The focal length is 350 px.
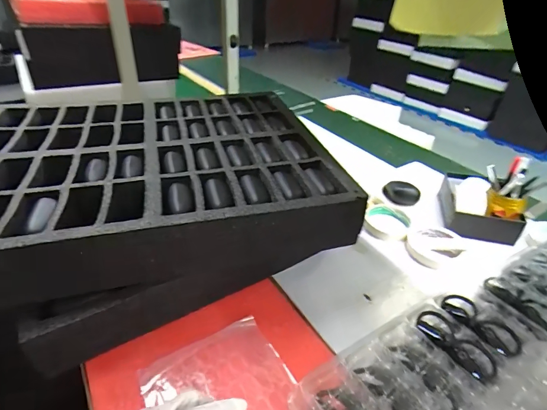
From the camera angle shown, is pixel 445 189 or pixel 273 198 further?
pixel 445 189

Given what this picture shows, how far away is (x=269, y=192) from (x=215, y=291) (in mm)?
161

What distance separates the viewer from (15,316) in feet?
1.292

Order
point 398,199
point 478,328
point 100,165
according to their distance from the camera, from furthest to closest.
point 398,199 → point 100,165 → point 478,328

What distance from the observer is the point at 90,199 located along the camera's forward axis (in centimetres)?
44.0

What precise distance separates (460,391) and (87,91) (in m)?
1.284

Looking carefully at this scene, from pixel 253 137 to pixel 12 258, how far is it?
37.7cm

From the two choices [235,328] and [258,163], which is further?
[258,163]

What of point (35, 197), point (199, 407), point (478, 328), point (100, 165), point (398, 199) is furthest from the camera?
point (398, 199)

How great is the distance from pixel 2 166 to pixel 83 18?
0.864m

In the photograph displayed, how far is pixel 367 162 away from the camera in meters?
0.892

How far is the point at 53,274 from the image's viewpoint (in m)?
0.379

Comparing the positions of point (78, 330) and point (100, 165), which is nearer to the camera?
point (78, 330)

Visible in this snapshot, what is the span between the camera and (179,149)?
565 millimetres

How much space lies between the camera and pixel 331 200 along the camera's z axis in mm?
443

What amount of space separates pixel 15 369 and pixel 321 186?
718 millimetres

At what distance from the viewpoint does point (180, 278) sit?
0.439 meters

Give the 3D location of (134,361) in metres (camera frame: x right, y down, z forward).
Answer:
(-0.166, 0.186, 0.415)

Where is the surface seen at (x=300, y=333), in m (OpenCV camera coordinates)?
(0.034, 0.164, 0.443)

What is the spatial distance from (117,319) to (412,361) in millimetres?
333

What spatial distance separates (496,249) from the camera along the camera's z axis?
23.57 inches

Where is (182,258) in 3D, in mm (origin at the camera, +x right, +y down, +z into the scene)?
(-110, 64, 423)

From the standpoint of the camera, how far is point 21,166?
0.497 metres
